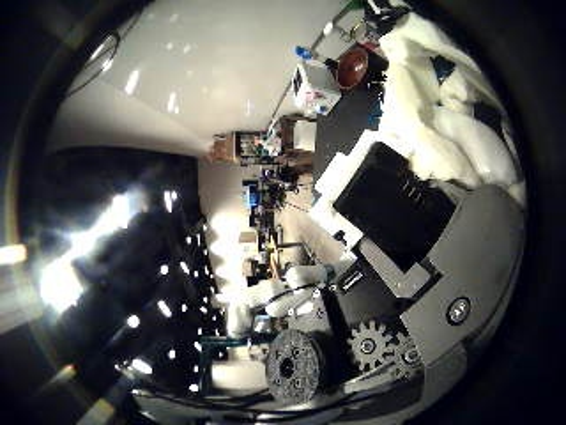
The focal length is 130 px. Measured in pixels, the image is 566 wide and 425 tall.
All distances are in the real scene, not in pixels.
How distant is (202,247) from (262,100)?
5932mm

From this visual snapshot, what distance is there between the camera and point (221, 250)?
18.160 ft

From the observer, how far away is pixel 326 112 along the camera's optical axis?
58.6 centimetres

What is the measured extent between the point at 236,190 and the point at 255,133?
3.49m

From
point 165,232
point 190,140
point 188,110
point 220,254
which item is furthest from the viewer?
point 220,254

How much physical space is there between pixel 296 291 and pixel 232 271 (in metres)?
6.38

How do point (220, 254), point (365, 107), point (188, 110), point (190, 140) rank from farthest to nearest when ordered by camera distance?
point (220, 254)
point (190, 140)
point (188, 110)
point (365, 107)

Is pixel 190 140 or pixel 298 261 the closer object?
pixel 190 140

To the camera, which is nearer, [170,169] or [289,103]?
[289,103]

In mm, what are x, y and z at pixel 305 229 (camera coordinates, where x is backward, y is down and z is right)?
(-2847, 415, 498)

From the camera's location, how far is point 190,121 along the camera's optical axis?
1367mm

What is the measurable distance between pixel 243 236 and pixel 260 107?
497.2 cm

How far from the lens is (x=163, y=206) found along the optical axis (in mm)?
3032

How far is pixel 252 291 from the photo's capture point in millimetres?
480

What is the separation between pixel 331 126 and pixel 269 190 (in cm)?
423.0

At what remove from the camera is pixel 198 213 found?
5.08 m

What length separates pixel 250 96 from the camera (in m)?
0.99

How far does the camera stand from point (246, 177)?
5212 millimetres

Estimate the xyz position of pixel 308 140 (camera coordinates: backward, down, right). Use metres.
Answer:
(-1.127, -0.636, 0.244)

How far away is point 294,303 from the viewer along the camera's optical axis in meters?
0.41

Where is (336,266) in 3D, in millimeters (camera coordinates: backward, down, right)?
(-548, 254, 247)

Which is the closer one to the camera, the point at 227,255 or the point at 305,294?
the point at 305,294

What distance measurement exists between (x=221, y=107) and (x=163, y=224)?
3.64m
